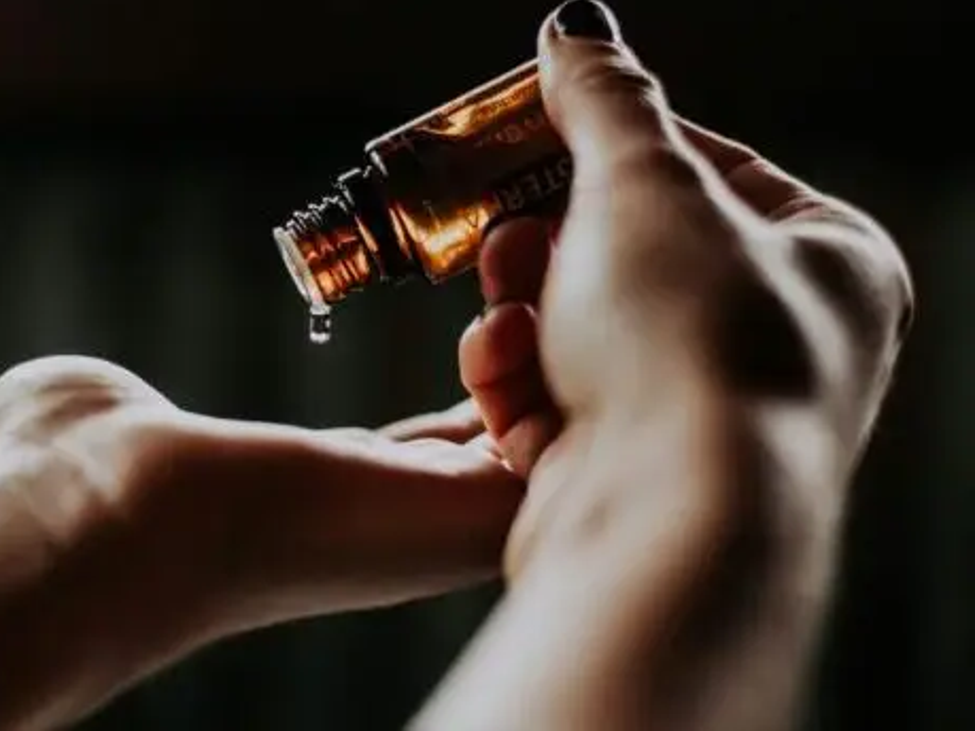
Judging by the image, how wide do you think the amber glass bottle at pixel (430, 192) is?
1.2 inches
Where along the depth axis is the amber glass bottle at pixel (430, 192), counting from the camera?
Somewhere near 22.1 inches.
